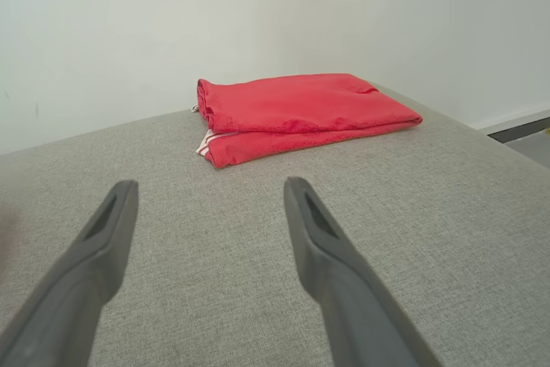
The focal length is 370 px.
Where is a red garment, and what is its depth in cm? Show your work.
Location: (275, 115)
Edges: (208, 123), (419, 114)
Size in pixels = sqrt((419 - 208)^2 + (123 - 114)^2) = 211 px
Real size ≈ 20.0 cm
Depth = focal length * real size / size in pixels = 370 * 20.0 / 211 = 35.1 cm
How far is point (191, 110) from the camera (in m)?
0.474
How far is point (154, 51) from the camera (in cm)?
58.8
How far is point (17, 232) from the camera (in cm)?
28.5
